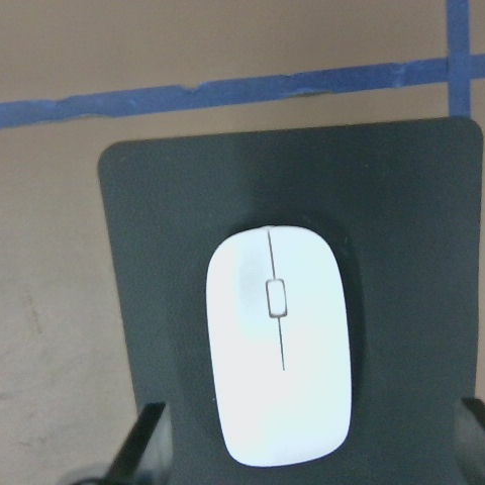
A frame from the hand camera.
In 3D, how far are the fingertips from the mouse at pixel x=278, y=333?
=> 4.0cm
